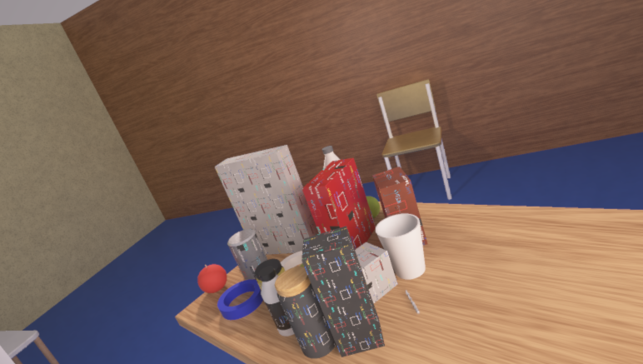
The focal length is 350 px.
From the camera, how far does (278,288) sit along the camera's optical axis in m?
0.56

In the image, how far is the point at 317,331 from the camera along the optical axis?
580mm

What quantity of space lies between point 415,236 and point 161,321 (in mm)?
2359

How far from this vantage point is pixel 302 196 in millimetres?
908

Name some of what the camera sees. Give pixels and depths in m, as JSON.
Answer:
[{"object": "jar", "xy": [304, 312], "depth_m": 0.564}, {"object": "cup", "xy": [403, 246], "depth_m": 0.670}, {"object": "box", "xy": [269, 198], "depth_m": 0.902}]

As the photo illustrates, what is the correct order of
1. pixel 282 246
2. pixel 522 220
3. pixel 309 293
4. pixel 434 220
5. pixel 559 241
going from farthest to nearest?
pixel 282 246, pixel 434 220, pixel 522 220, pixel 559 241, pixel 309 293

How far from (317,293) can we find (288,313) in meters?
0.07

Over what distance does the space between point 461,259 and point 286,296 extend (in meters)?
0.37

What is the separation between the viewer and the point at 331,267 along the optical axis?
20.83 inches

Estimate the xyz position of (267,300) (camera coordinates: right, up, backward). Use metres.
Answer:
(-0.099, -0.217, -0.650)

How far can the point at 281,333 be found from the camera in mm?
679

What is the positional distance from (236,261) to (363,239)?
320 mm

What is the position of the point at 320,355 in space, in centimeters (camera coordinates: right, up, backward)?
(-0.2, -28.8, -59.4)

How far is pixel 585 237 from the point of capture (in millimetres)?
656

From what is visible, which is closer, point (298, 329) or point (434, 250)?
point (298, 329)

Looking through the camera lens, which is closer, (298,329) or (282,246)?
(298,329)

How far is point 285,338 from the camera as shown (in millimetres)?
672

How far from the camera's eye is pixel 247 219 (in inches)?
37.93
